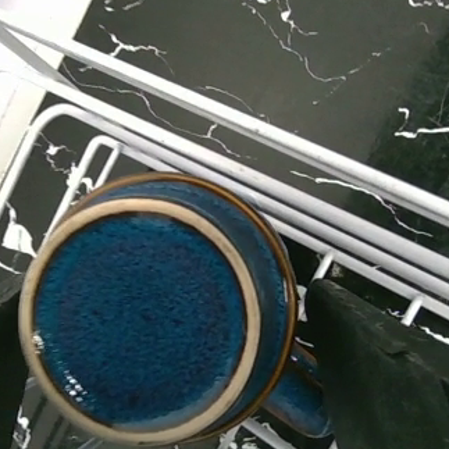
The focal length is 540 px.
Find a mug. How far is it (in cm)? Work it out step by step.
Location: (160, 294)
Edges: (20, 316), (296, 301)
Apparent size = √((296 − 20)² + (316 − 301)²) = 276 px
Real size ≈ 6.0 cm
Depth = focal length × real size / apparent size = 540 × 6.0 / 276 = 11.7 cm
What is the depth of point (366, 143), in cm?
19.4
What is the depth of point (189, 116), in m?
0.227
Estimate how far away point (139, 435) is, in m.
0.106
